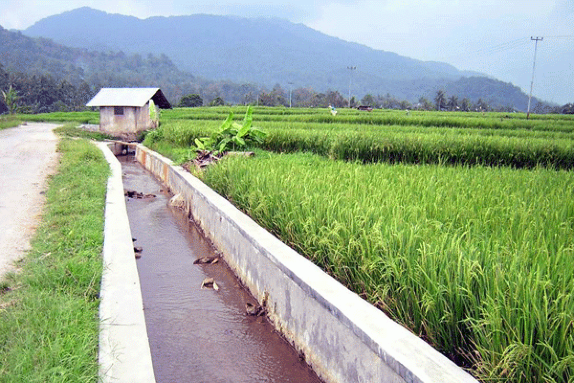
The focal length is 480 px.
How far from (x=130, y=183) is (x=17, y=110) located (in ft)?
152

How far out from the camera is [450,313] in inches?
83.0

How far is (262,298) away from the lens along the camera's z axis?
3.71m

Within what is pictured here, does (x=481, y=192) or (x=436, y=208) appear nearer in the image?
(x=436, y=208)

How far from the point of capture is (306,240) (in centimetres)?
354

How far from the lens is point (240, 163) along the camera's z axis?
6316mm

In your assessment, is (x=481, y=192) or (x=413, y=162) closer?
(x=481, y=192)

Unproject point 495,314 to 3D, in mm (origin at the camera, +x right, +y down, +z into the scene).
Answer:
(821, 484, 1875)

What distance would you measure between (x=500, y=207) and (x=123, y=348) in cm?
284

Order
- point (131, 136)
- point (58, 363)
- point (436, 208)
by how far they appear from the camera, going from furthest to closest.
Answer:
1. point (131, 136)
2. point (436, 208)
3. point (58, 363)

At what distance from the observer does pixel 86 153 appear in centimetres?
994

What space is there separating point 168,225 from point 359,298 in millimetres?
4406

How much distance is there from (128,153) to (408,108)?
5361cm

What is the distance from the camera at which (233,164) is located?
6355 mm

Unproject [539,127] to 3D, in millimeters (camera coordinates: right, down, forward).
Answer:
(10360, -2622, 19578)

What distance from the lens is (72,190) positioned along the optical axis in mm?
6211

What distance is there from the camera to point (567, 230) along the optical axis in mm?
2926

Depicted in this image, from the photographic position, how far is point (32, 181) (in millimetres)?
7203

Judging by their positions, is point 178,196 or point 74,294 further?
point 178,196

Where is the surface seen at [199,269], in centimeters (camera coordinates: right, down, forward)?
(-88, 78, 476)

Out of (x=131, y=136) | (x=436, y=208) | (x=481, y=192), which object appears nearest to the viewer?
(x=436, y=208)

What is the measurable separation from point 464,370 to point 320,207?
1.92m

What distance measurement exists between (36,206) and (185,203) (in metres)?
2.21
